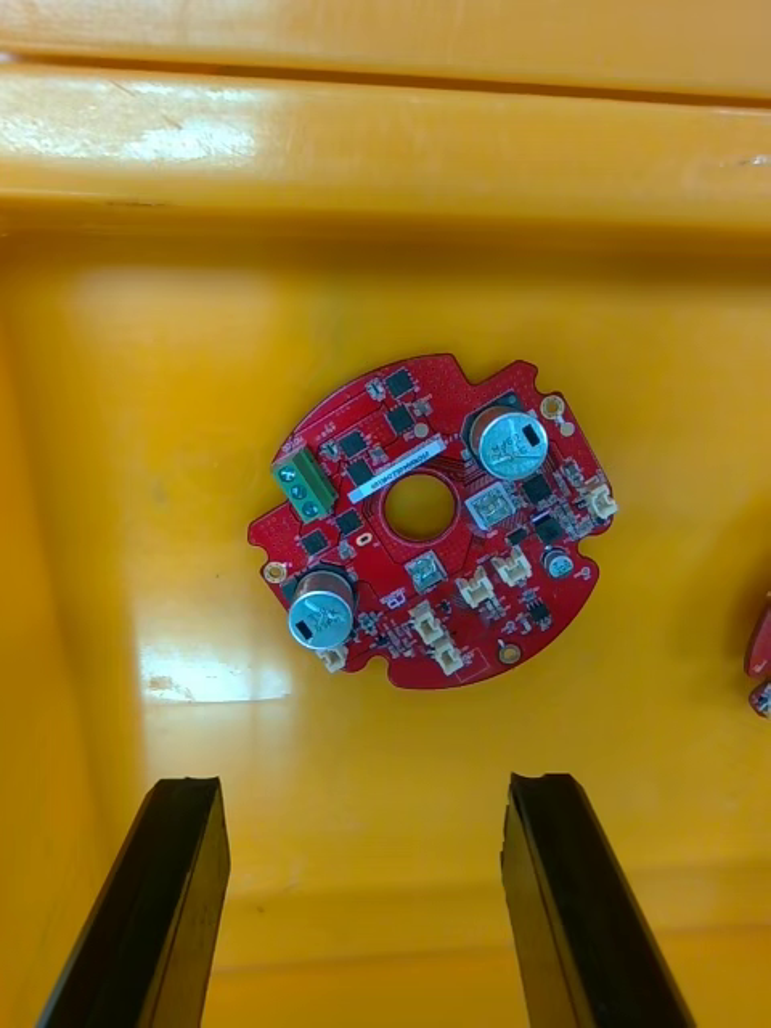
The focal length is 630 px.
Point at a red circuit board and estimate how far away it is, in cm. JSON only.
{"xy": [437, 402], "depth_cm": 15.6}
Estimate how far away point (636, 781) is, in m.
0.225
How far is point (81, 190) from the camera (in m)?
0.082
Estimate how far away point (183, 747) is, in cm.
19.9
